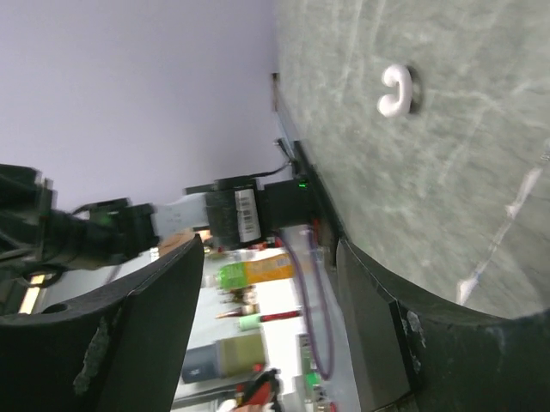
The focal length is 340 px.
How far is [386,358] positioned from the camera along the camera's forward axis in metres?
0.075

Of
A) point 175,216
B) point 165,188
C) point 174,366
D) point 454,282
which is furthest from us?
point 165,188

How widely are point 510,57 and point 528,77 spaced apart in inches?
0.42

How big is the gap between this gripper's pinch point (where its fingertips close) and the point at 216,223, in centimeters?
26.1

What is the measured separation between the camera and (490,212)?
0.453 ft

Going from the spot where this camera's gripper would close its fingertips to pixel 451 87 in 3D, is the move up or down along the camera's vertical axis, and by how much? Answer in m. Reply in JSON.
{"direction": "up", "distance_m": 0.070}

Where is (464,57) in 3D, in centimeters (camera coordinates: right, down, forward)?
(7.5, -6.0, 13.7)

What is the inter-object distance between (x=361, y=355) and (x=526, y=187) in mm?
83

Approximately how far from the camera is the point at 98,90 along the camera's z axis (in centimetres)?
59.5

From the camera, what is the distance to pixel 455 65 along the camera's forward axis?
0.468 feet

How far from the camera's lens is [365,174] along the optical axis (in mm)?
269

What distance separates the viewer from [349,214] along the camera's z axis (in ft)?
1.084

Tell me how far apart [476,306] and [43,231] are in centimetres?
34.5

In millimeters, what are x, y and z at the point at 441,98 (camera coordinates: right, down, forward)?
(75, -49, 156)

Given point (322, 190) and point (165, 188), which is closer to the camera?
point (322, 190)

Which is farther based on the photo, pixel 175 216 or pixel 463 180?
pixel 175 216

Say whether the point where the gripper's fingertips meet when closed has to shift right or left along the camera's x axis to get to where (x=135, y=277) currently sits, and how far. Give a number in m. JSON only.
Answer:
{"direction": "left", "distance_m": 0.037}

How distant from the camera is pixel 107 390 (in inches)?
2.71

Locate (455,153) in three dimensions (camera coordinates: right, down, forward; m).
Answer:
(0.080, -0.023, 0.153)

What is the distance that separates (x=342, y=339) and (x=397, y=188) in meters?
0.275

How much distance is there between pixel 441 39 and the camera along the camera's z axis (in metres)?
0.149

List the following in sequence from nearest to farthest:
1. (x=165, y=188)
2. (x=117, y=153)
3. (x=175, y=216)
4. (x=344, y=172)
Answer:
(x=344, y=172) < (x=175, y=216) < (x=117, y=153) < (x=165, y=188)

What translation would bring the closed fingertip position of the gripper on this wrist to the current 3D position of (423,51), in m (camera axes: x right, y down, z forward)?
(0.075, -0.093, 0.015)

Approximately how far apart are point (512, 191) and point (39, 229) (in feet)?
1.144

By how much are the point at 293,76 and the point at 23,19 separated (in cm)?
41.8

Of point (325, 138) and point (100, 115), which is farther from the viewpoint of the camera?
point (100, 115)

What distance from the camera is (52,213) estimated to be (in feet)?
1.081
